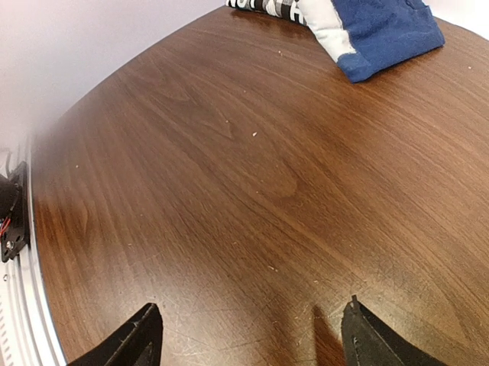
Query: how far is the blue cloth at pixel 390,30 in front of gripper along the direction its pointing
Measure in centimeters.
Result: about 24.3 centimeters
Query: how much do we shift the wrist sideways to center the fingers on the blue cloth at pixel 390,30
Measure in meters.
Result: right: 0.174 meters
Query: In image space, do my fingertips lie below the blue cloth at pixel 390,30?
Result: yes
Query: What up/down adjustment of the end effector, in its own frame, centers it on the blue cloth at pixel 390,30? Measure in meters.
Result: up: 0.158 meters
